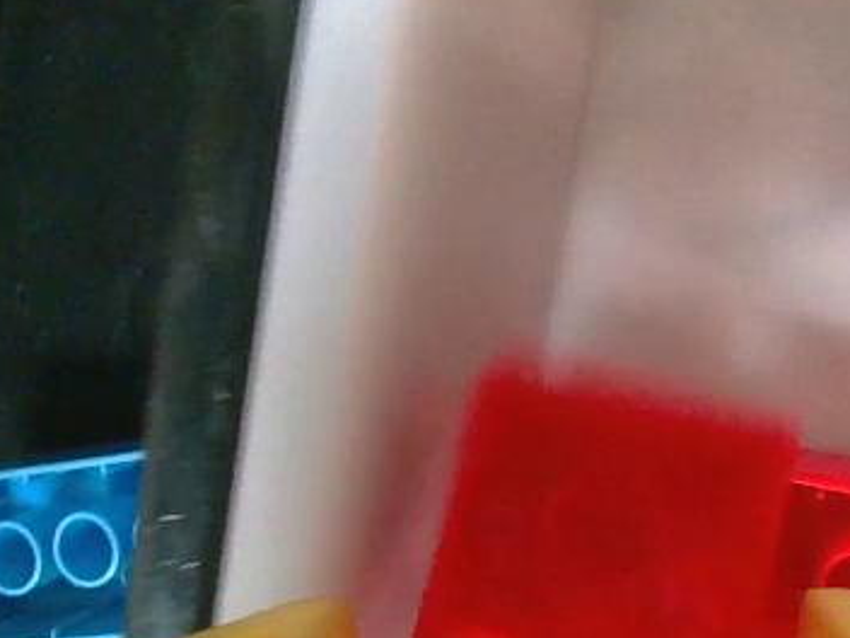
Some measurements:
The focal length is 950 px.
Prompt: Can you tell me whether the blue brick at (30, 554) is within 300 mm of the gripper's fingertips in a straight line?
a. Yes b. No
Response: a. Yes

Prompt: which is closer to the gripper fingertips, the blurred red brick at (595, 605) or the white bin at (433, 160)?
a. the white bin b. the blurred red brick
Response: b. the blurred red brick

